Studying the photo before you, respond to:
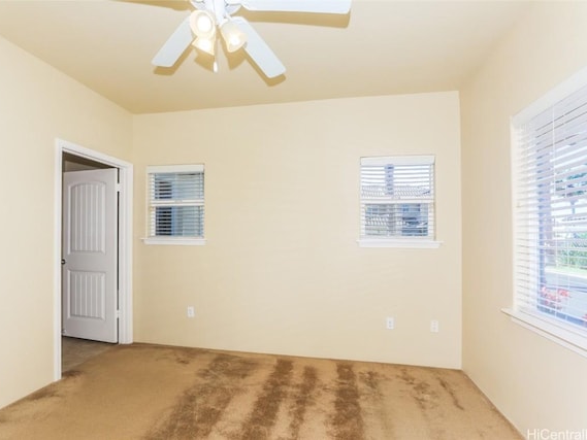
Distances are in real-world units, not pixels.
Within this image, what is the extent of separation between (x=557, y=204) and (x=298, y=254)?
6.78 ft

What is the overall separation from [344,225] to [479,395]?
5.73 ft

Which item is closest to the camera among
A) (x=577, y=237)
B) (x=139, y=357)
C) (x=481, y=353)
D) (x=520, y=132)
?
(x=577, y=237)

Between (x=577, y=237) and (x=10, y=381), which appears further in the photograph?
(x=10, y=381)

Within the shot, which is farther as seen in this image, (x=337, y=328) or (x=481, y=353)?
(x=337, y=328)

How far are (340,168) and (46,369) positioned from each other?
3133mm

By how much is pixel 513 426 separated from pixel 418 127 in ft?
8.06

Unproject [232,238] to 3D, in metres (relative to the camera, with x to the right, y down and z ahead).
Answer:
(-0.66, 0.20, 3.36)

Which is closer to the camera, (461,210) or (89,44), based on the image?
(89,44)

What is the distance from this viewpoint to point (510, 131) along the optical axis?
215 centimetres

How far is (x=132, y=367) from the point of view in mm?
2881

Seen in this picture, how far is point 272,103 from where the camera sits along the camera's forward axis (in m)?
3.29

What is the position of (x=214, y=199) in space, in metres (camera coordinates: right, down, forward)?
(-0.88, -0.23, 3.40)

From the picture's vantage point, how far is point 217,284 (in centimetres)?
338

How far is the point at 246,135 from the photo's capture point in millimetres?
3359

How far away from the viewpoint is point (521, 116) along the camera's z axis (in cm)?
203

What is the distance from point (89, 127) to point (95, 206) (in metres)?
0.99

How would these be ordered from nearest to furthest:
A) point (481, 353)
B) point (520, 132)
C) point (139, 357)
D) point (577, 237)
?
1. point (577, 237)
2. point (520, 132)
3. point (481, 353)
4. point (139, 357)

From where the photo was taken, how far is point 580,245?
1.62 meters

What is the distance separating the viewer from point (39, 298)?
2.43 meters

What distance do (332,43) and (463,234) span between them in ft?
6.63

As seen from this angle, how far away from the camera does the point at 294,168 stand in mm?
3259

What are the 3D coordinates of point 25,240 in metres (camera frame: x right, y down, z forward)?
(-2.05, 0.16, 2.31)
